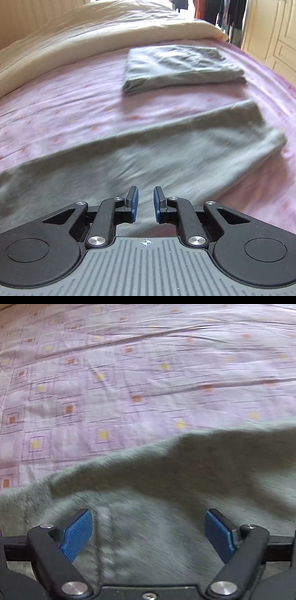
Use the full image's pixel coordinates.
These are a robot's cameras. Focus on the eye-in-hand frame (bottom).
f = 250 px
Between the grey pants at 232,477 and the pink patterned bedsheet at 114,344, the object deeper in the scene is the pink patterned bedsheet.
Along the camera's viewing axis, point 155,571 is 19cm out.
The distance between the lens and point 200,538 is 20cm.
